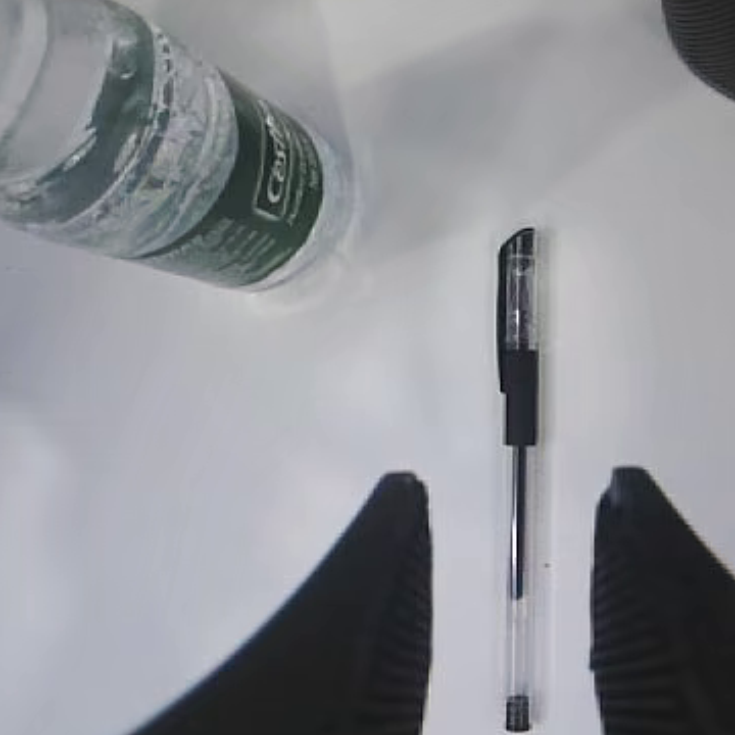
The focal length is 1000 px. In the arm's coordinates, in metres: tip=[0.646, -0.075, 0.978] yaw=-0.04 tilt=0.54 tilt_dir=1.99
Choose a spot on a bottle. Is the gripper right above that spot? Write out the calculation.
Bottle: at (56, 105)
Going straight down, the gripper lands at: (656, 403)
Error right in the picture ≈ -0.115 m
Error up in the picture ≈ 0.070 m
Picture right, in the arm's axes = (cos(yaw), sin(yaw)) = (cos(-0.04), sin(-0.04)) = (0.999, -0.040)
Picture up, in the arm's axes = (-sin(yaw), cos(yaw)) = (0.040, 0.999)
Move = error right × picture right + error up × picture up = -0.115 × (0.999, -0.040) + 0.070 × (0.040, 0.999) = (-0.112, 0.075) m
Target = tip + move = (0.646, -0.075) + (-0.112, 0.075) = (0.534, 0.000) m
Length of the move = √((-0.112)² + 0.075²) = 0.135 m
Lined up (within 0.02 m)? 0.135 ≥ 0.02, so no
